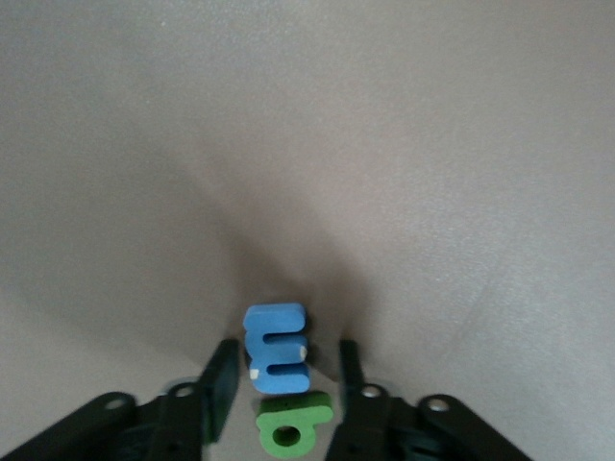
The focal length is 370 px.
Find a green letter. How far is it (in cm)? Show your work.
Pixel: (295, 424)
Edge pixels: (260, 431), (331, 420)
Size in the image = sqrt((331 - 260)**2 + (431 - 420)**2) = 72 px
Physical size ~ 3.0 cm
Depth = focal length * physical size / size in the image = 370 * 3.0 / 72 = 15.4 cm
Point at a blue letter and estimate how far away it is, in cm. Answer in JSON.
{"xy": [277, 349], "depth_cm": 14.6}
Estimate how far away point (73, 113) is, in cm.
13.4
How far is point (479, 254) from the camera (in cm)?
14.5
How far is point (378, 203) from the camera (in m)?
0.141
